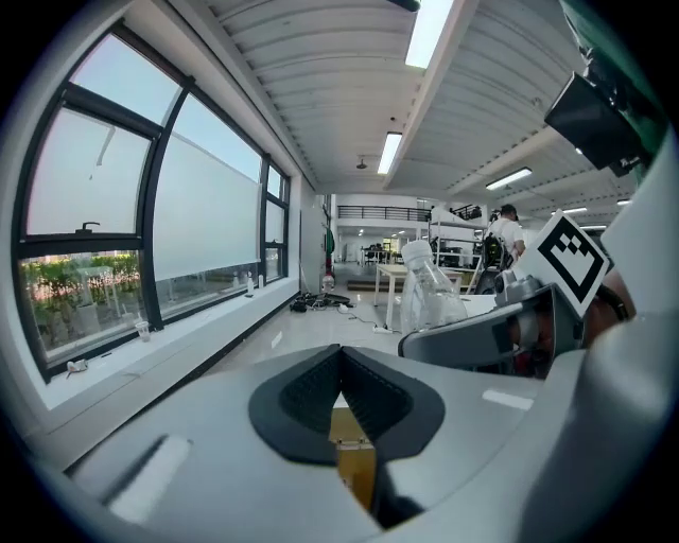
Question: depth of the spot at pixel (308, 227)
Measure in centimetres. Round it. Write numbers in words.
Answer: three hundred fourteen centimetres

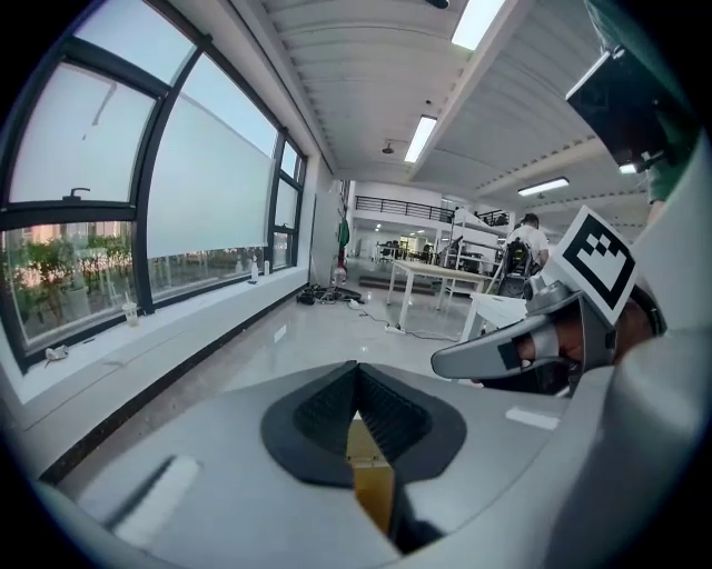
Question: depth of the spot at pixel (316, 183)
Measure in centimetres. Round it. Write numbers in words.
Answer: two hundred eighty-five centimetres

